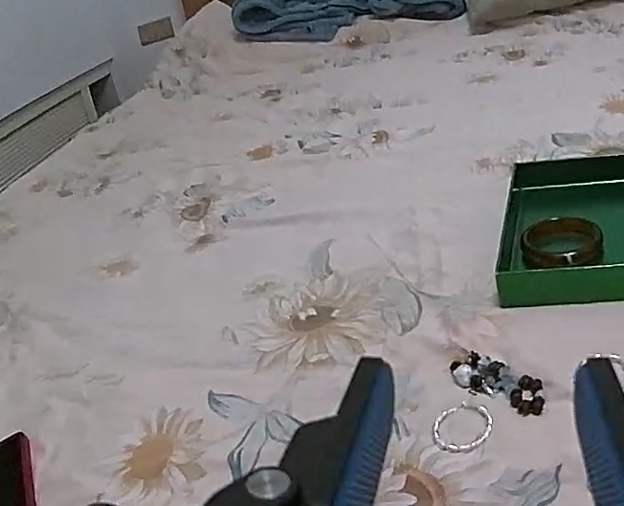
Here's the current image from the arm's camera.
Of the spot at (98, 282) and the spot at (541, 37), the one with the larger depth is the spot at (541, 37).
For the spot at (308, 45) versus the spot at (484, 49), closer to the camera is the spot at (484, 49).
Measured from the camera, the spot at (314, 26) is 5.2ft away.
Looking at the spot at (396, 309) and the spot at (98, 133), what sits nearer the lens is the spot at (396, 309).
